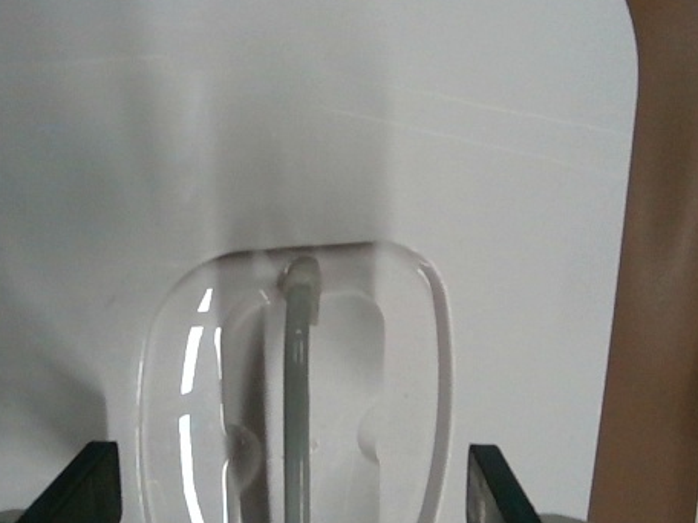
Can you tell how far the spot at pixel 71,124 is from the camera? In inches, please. 5.3 in
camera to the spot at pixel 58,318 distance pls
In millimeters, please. 144 mm
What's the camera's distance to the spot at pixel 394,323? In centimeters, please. 18.4 cm
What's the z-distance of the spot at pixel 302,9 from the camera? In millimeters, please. 149 mm
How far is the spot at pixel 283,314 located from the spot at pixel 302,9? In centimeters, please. 8.0 cm
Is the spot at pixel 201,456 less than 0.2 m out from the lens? Yes
